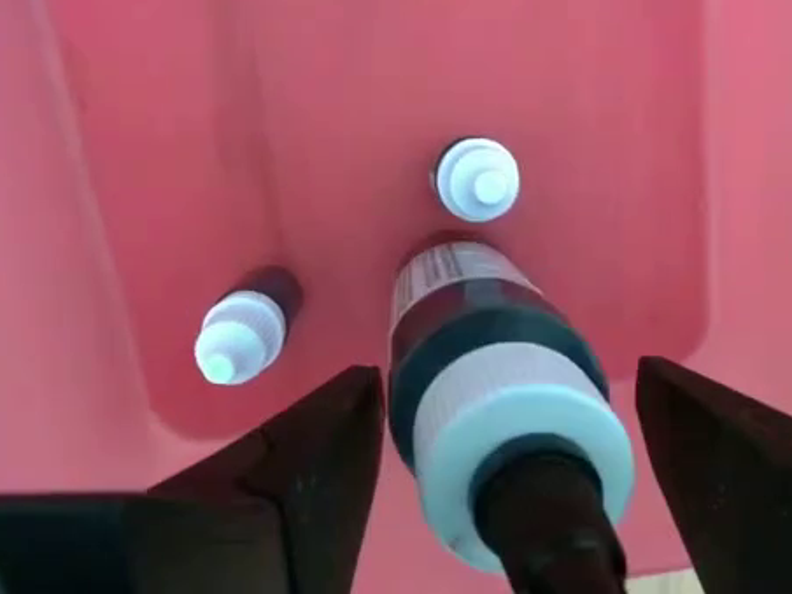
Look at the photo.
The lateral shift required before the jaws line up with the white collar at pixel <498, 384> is 0.2 inches left.
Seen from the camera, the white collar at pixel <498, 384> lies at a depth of 3.0 inches.
